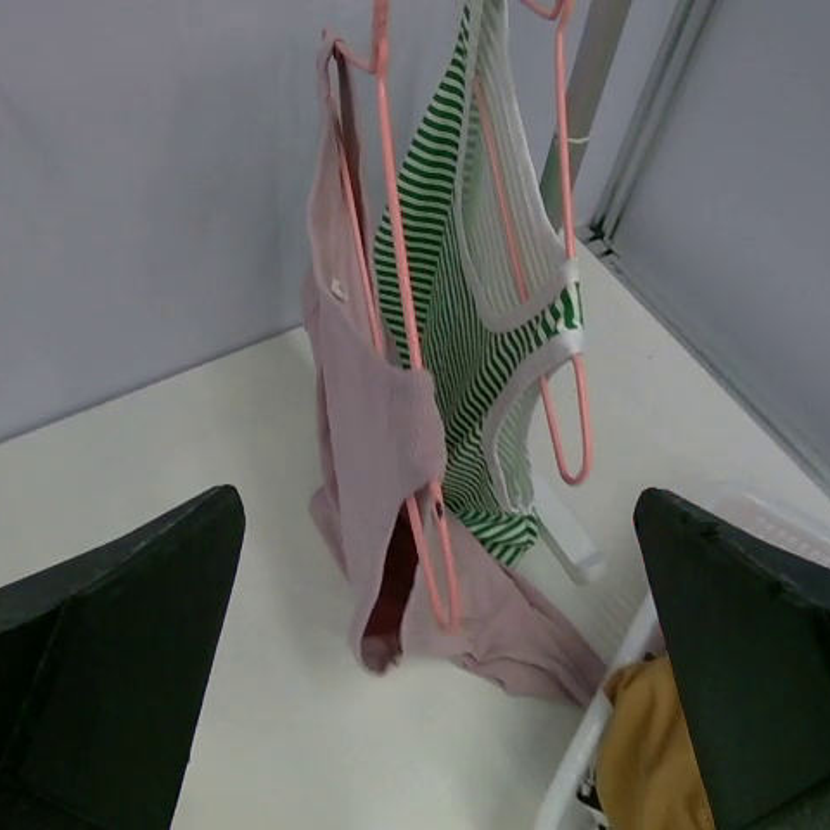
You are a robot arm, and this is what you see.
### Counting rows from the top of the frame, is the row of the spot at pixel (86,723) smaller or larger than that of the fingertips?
Larger

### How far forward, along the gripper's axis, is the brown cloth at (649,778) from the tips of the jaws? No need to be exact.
~2 cm

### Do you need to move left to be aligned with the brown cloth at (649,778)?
No

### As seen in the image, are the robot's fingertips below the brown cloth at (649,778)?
No

